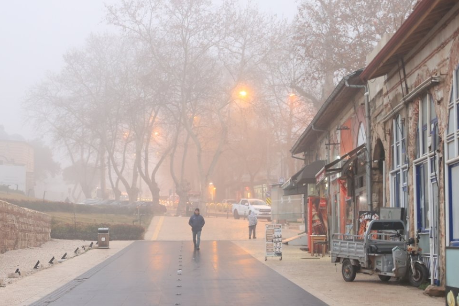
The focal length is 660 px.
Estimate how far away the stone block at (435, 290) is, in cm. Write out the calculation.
Opposite edges: (424, 290), (445, 291)
True size ≈ 39.1 cm
Apparent size = √((445 − 424)² + (291 − 290)²) = 21 px
Distance from the camera = focal length × true size / apparent size = 660 × 39.1 / 21 = 1228.9 cm
